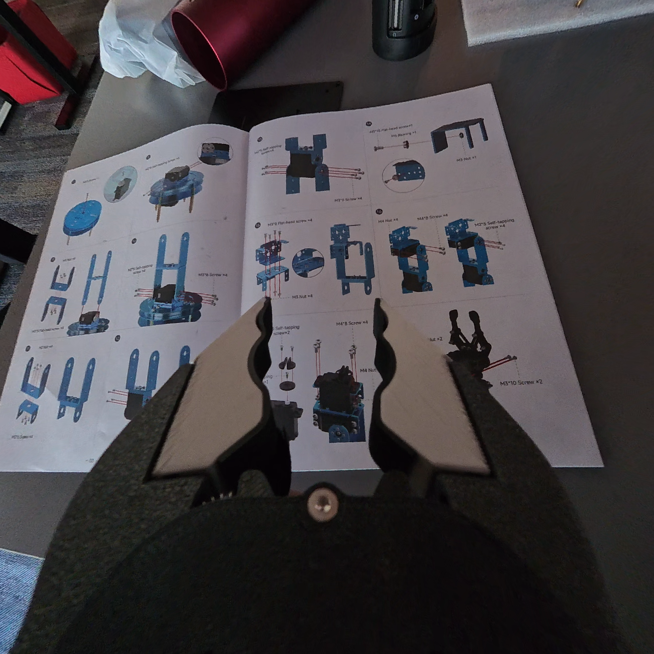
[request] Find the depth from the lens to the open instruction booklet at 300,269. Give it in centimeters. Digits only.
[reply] 20.4
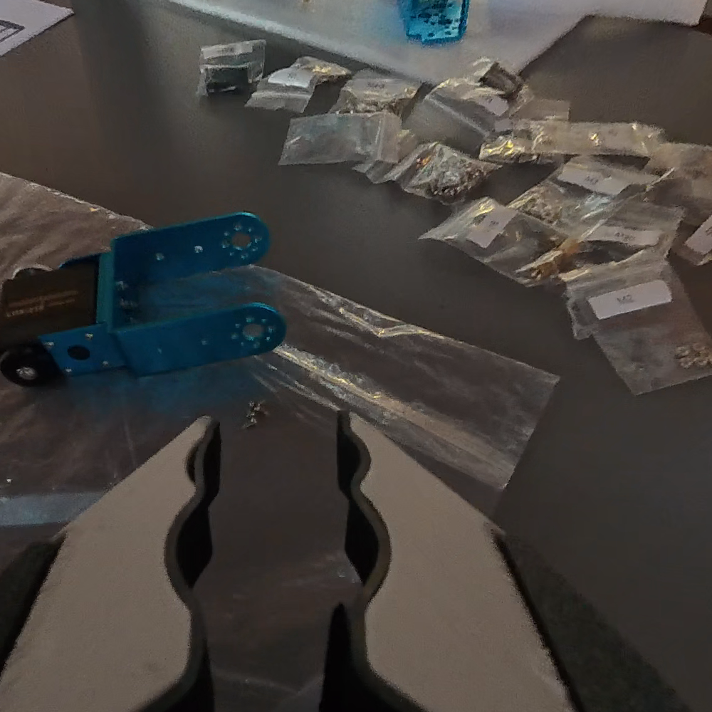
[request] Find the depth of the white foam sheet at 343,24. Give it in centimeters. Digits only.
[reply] 41.4
